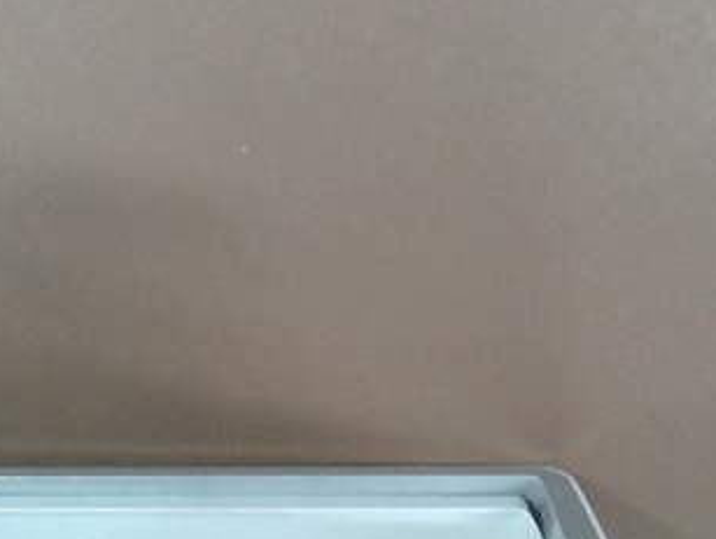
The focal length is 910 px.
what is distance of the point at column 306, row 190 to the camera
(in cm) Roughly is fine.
31
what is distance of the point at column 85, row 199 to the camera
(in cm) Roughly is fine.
32
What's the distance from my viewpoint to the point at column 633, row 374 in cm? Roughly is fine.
31
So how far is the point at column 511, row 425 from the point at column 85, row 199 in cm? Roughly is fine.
17
